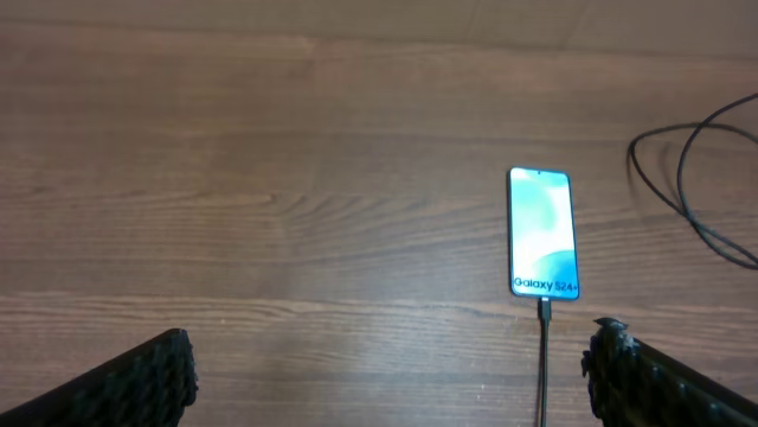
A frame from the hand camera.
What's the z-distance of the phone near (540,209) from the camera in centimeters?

approximately 45.5 centimetres

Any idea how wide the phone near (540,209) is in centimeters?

approximately 7.7 centimetres

